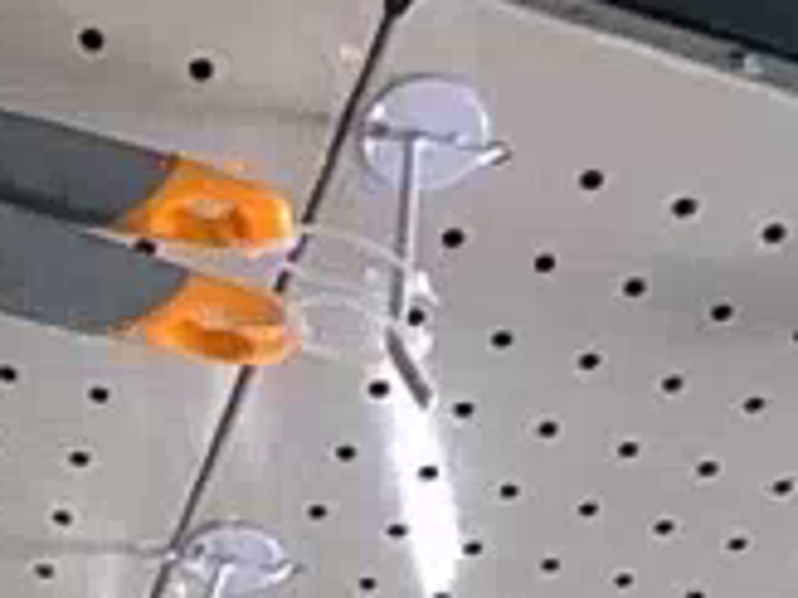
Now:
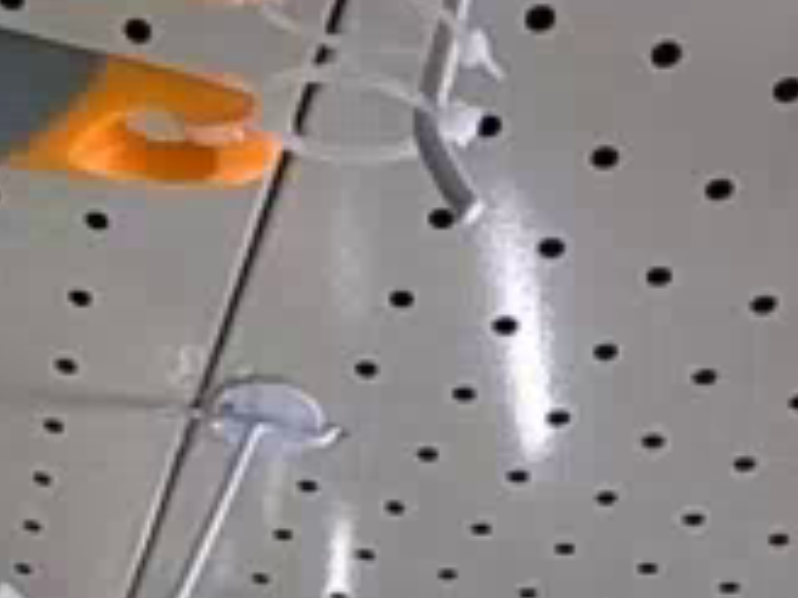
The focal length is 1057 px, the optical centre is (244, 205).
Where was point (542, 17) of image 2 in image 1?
[454, 237]
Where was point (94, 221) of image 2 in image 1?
[97, 395]
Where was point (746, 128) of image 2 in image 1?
[606, 316]
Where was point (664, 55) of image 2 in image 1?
[543, 264]
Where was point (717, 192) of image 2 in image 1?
[588, 363]
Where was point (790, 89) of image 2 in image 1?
[636, 287]
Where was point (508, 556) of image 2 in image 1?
out of view
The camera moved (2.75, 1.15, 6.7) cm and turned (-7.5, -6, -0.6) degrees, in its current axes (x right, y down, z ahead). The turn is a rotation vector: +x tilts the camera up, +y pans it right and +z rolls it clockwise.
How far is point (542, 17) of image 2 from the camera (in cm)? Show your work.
In image 1: (454, 237)
Lens distortion: small
With the camera's turn undone = (454, 237) rotated by (7.5, 6, 0.6) degrees = (574, 100)
Disparity in y = 100 − 17 = 83 px
Pixels from centre = 100 − 205 = -105 px
Depth = (focal length × move down − pixels from centre × move ahead) / disparity = (1057 × 1.15 − (-105) × 6.7) / 83 = (1215.55 − (-703.5)) / 83 = 1919.05 / 83 = 23.1 cm
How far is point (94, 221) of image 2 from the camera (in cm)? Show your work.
In image 1: (97, 395)
Lens distortion: small
With the camera's turn undone = (97, 395) rotated by (7.5, 6, 0.6) degrees = (209, 253)
Disparity in x = 209 − 94 = 115 px
Pixels from centre = 209 − 244 = -35 px
Depth = (focal length × move right − pixels from centre × move ahead) / disparity = (1057 × 2.75 − (-35) × 6.7) / 115 = (2906.75 − (-234.5)) / 115 = 3141.25 / 115 = 27.3 cm
